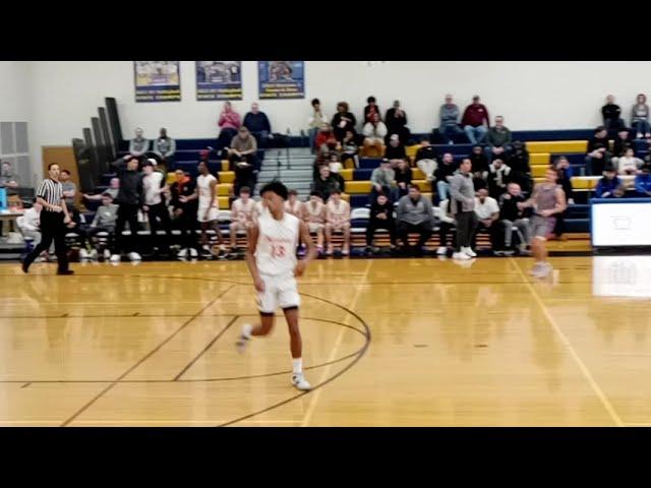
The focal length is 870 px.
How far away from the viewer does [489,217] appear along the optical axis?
1742cm

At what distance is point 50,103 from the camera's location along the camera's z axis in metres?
24.2

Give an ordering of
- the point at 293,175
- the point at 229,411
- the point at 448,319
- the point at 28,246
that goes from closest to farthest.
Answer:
the point at 229,411 → the point at 448,319 → the point at 28,246 → the point at 293,175

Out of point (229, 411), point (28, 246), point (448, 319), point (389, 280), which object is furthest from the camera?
point (28, 246)

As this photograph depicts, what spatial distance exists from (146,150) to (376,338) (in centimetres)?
1444

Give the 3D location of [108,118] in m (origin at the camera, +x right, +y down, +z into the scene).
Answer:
(-5.83, -3.37, 23.41)

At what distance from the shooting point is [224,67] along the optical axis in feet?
76.6

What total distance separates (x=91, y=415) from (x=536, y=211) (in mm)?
8333

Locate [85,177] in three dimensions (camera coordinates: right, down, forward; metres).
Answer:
(-6.11, -1.70, 22.22)

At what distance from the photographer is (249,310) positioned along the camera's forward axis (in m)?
11.7

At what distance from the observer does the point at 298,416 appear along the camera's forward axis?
6988 mm

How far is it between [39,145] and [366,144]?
926cm

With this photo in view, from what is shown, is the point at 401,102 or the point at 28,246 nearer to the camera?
the point at 28,246

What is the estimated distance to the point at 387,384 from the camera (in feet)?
26.1

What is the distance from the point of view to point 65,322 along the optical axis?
1110 centimetres

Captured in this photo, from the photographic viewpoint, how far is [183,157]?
75.9ft

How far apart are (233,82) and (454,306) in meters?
13.5

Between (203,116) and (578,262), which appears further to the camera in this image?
(203,116)

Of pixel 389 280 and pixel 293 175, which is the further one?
pixel 293 175

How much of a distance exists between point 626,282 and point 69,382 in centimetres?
863

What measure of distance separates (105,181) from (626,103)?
13802 millimetres

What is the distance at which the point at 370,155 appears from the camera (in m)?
22.0

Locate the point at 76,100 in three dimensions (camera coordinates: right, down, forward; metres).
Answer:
(-6.90, -3.99, 24.19)
